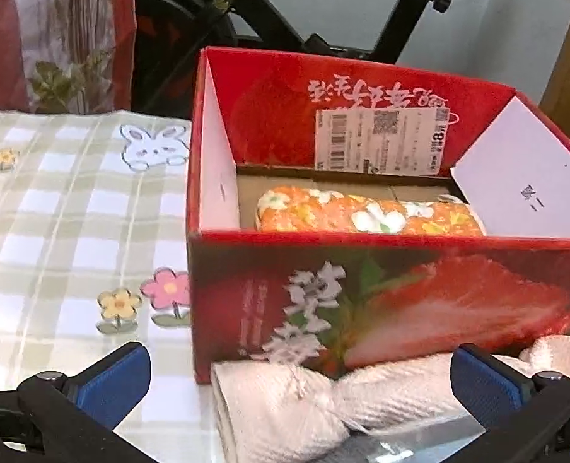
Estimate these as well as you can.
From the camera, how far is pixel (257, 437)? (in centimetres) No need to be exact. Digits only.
22
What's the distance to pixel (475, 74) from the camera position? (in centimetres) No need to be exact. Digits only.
124
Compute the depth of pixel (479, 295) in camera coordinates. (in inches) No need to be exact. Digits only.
10
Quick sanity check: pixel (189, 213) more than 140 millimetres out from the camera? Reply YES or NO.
YES.
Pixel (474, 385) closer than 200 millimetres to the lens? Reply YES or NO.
YES.
